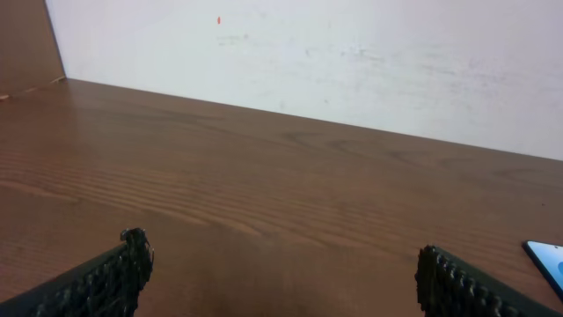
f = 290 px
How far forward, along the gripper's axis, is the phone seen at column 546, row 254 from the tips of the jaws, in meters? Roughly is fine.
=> 0.18 meters.
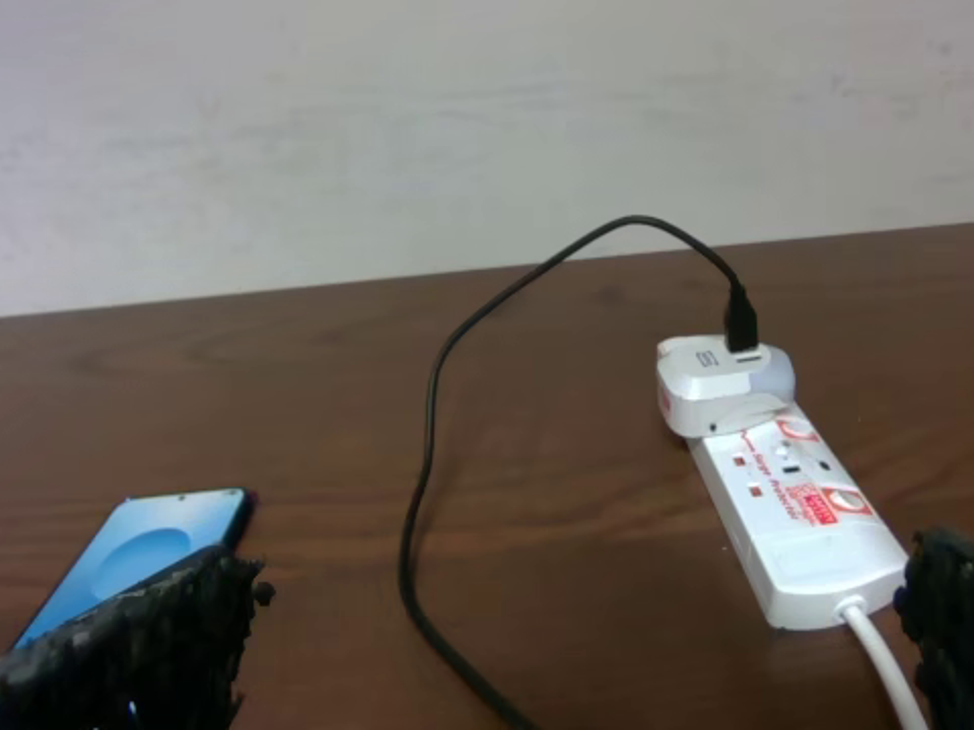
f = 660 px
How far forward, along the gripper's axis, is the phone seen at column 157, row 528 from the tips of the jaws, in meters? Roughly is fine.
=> 0.20 meters.
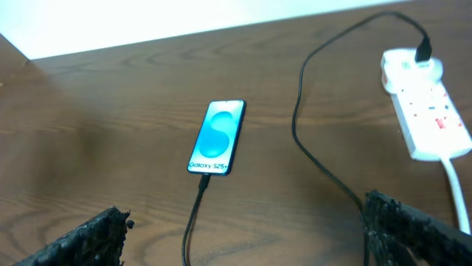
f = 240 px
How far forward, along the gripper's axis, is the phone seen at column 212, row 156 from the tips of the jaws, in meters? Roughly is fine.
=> 0.28 meters.
